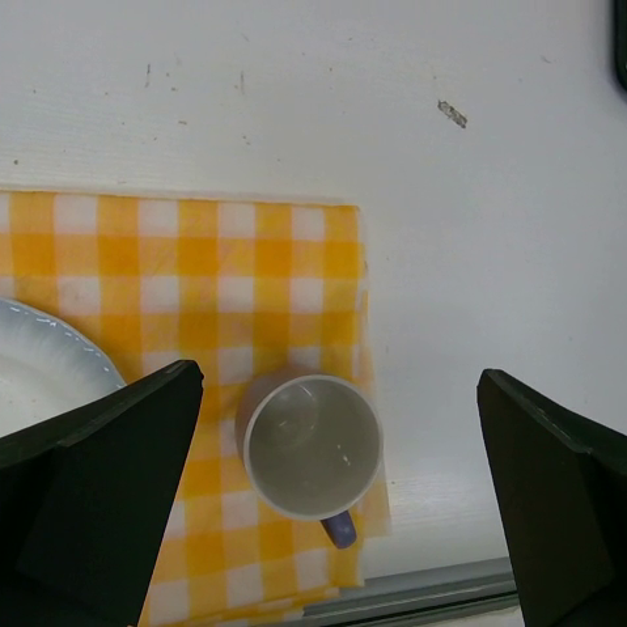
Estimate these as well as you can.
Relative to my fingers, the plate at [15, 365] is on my left.
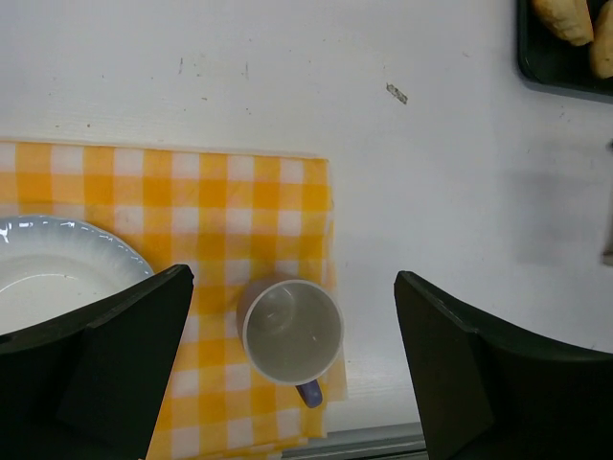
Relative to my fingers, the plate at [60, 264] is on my left.
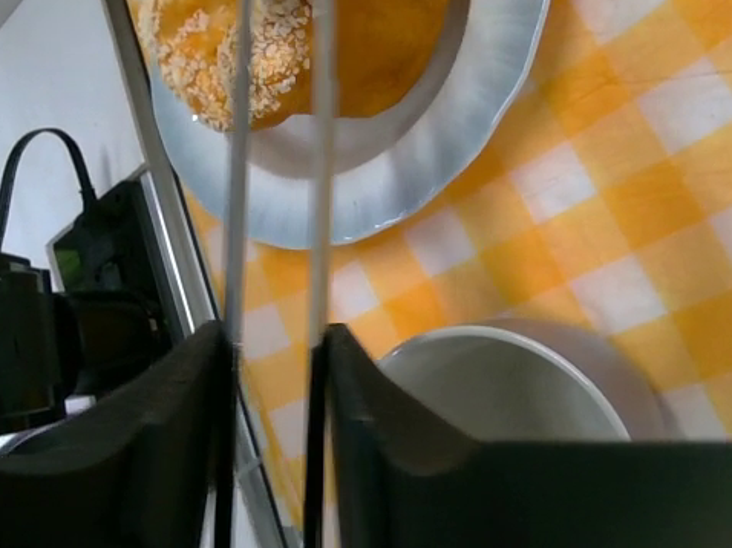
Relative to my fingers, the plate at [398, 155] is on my right.
